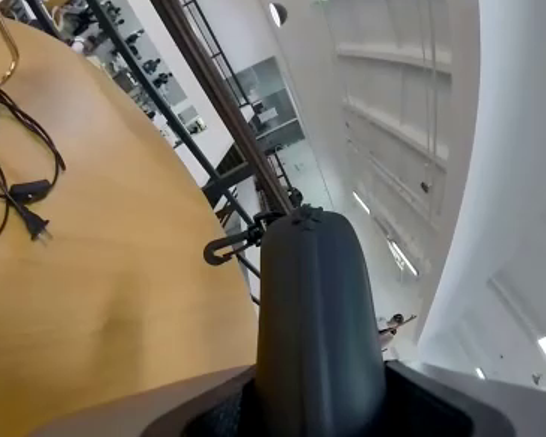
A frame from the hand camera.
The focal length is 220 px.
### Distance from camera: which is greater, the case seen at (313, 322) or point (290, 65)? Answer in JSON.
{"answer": "point (290, 65)"}

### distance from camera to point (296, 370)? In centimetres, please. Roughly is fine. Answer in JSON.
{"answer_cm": 7}

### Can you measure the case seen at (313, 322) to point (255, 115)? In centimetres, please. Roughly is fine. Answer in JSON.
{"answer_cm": 651}

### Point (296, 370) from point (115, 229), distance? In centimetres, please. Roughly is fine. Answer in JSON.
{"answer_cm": 41}

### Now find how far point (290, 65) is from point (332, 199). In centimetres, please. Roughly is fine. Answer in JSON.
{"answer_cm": 378}

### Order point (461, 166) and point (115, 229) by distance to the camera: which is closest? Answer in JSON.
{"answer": "point (115, 229)"}

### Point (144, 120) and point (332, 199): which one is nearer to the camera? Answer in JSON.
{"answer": "point (144, 120)"}

